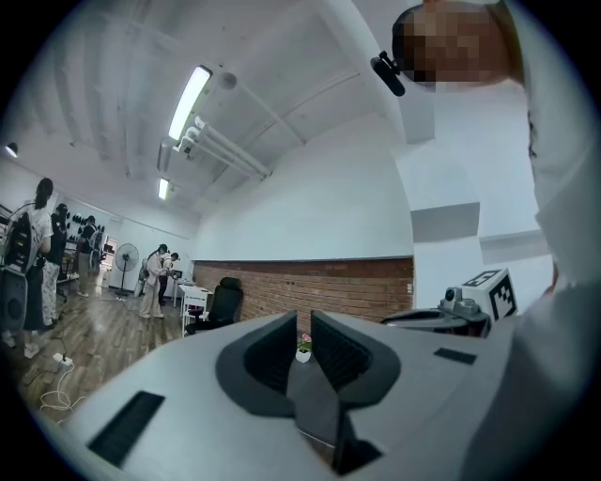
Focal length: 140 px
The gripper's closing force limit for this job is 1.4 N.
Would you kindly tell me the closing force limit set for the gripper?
The gripper's closing force limit is 1.4 N.
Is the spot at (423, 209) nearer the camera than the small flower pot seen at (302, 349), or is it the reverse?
Between the spot at (423, 209) and the small flower pot seen at (302, 349), the one more in the foreground is the spot at (423, 209).
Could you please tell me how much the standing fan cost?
Sorry, the photo can't show that.
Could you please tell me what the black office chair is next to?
The black office chair is next to a white desk.
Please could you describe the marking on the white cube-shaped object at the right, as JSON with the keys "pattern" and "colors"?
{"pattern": "blocky square marker", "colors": ["black", "white"]}
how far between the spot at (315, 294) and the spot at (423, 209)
A straight line from the spot at (315, 294) to the spot at (423, 209) would be 1.04 metres long.
